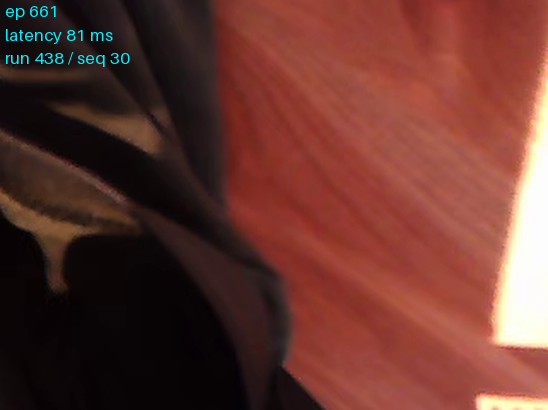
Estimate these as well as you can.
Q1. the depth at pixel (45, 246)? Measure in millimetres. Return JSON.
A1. {"result_mm": 167}

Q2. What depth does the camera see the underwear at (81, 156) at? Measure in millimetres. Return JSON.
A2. {"result_mm": 162}

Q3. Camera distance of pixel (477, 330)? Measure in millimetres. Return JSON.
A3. {"result_mm": 162}

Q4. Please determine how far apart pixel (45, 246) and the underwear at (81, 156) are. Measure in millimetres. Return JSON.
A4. {"result_mm": 22}

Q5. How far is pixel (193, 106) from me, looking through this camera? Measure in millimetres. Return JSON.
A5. {"result_mm": 164}

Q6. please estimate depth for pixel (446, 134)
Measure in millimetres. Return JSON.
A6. {"result_mm": 160}

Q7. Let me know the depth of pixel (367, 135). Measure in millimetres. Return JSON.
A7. {"result_mm": 161}

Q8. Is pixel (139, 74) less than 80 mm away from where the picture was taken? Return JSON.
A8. {"result": false}

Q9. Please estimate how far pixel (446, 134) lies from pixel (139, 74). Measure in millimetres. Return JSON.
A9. {"result_mm": 65}

